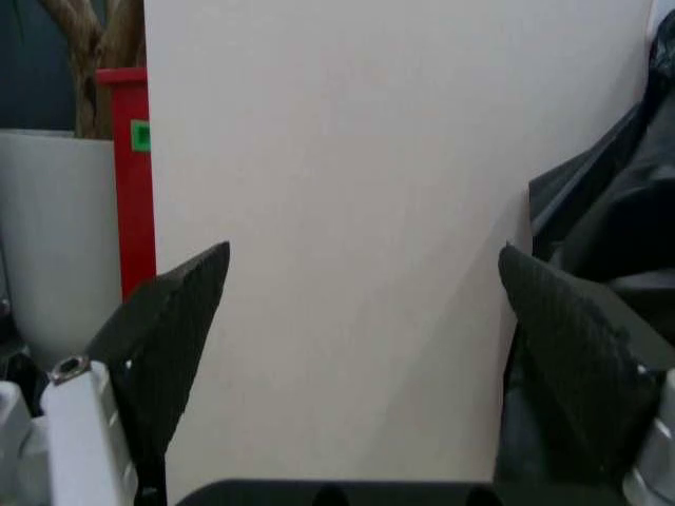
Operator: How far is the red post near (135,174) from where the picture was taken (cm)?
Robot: around 62.9 centimeters
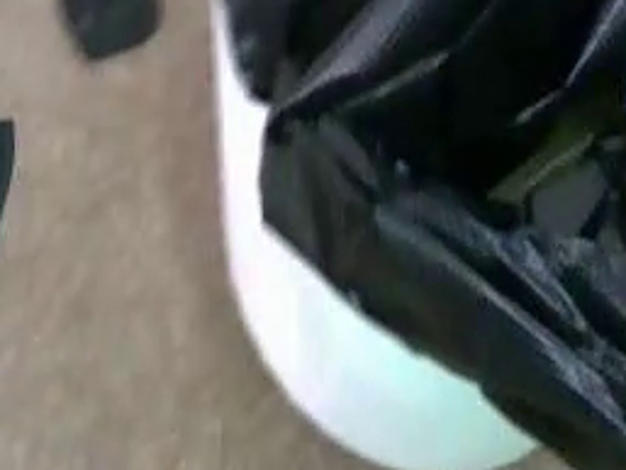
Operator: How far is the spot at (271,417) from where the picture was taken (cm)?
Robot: around 39.8 centimeters
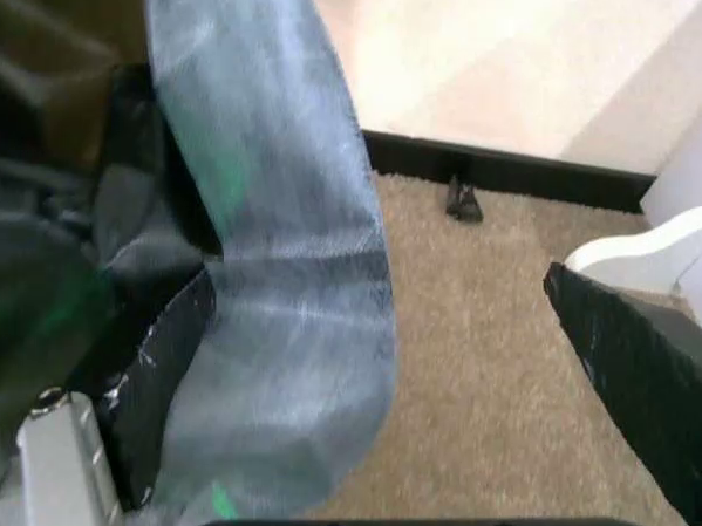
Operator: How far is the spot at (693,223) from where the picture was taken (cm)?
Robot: around 45.6 centimeters
